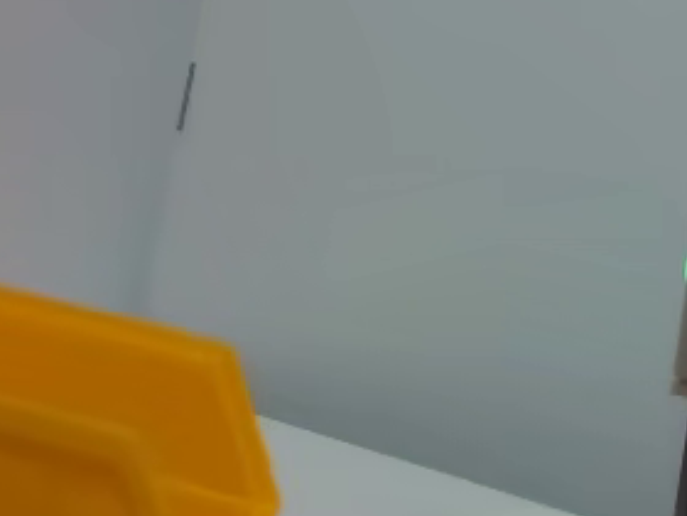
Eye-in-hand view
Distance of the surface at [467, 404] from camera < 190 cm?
yes
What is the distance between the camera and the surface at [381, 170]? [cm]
about 93.5 cm
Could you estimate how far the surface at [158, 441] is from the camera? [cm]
about 60.2 cm
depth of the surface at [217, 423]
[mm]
about 599 mm
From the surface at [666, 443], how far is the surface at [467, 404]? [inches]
about 5.1 in
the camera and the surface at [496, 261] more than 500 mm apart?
yes
